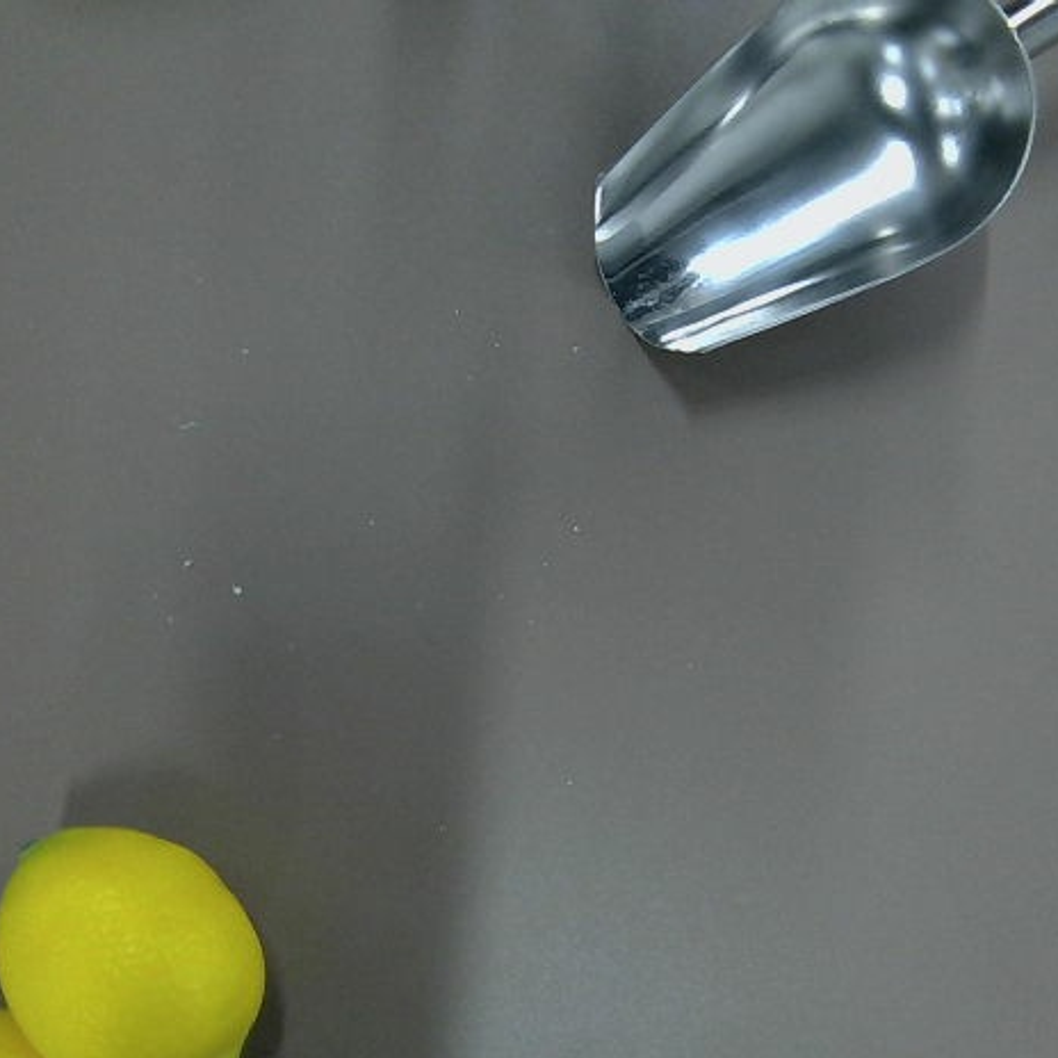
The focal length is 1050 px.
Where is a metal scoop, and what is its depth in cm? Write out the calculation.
Position in the image: (824, 169)
Opposite edges: (596, 245), (1032, 58)
Apparent size = sqrt((1032 - 596)^2 + (245 - 58)^2) = 474 px
Actual size ≈ 14.9 cm
Distance from the camera = focal length * actual size / apparent size = 1050 * 14.9 / 474 = 33.0 cm
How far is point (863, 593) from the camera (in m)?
0.365
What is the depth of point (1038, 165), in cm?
37.2
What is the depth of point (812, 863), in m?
0.360
